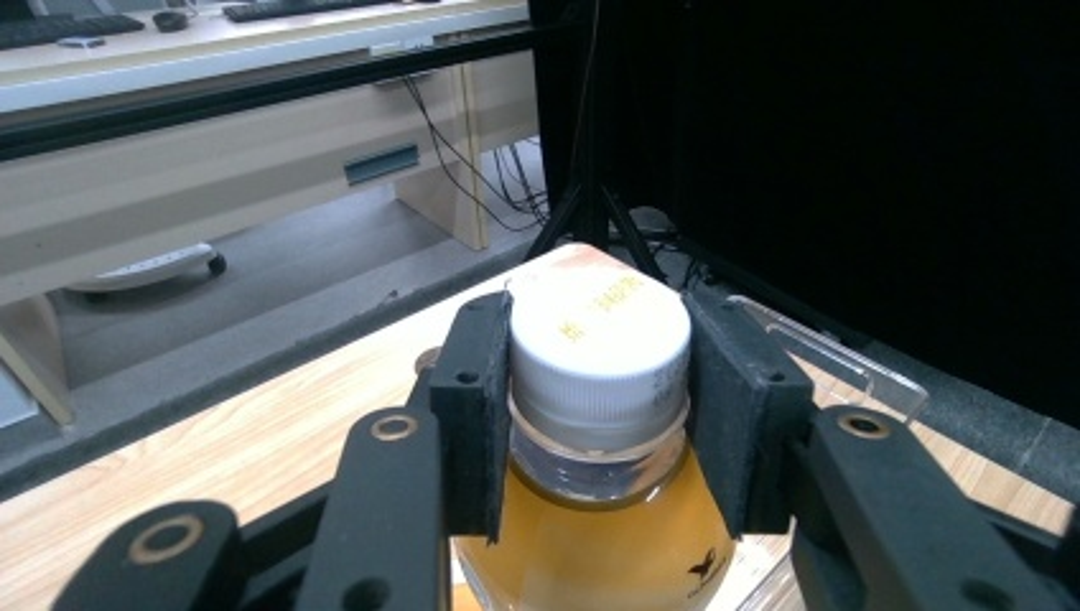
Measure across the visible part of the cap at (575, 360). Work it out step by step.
Real span ≈ 2.6 cm
Endpoints: (513, 360), (686, 360)
Span in the image = 686 − 513 = 173 px
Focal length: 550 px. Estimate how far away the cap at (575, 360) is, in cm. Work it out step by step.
Depth = focal length × real span / span in the image = 550 × 2.6 / 173 = 8.3 cm
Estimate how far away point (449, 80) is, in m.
1.513
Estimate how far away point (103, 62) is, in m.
1.036
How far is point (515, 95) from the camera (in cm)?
166.9
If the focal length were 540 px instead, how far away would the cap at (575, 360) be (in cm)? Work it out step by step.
Depth = focal length × real span / span in the image = 540 × 2.6 / 173 = 8.1 cm
